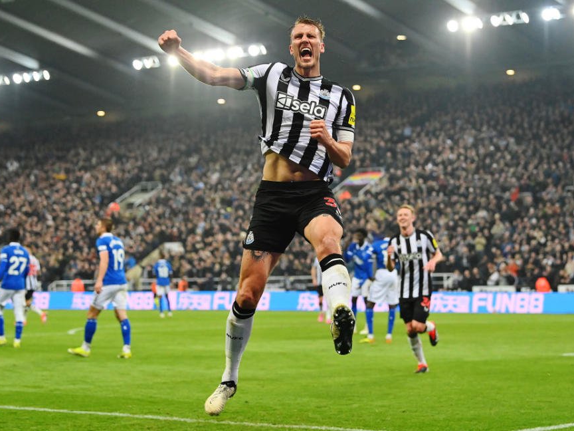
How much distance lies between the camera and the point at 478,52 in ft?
123

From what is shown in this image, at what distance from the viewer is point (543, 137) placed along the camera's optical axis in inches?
1371

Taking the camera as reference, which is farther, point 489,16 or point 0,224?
point 0,224

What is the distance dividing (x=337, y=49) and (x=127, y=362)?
26226 millimetres

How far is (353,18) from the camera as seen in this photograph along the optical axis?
107ft

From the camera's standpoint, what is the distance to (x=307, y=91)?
19.3ft

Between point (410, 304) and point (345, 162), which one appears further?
point (410, 304)

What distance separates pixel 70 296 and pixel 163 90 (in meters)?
14.5

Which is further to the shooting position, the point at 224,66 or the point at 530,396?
the point at 224,66

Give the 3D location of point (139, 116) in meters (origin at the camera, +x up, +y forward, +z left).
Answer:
(5.86, 49.88, 8.77)

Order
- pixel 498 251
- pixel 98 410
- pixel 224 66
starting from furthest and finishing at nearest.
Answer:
pixel 224 66 → pixel 498 251 → pixel 98 410

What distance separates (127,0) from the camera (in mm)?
31414

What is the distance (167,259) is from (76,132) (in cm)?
1633

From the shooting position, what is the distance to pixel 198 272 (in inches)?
1381

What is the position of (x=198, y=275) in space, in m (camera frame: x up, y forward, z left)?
(-2.51, 35.01, 3.67)

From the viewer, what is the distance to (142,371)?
1209cm

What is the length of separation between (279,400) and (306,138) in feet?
13.7

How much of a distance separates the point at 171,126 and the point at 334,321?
4274cm

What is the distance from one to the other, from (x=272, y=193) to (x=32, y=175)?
4320 cm

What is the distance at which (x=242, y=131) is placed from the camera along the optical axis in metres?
44.0

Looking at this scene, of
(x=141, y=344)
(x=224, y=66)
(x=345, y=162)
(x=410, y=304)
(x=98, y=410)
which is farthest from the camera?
(x=224, y=66)

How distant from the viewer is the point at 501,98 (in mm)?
37962

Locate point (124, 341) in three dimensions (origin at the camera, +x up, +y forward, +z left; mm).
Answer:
(-2116, 14128, 2730)
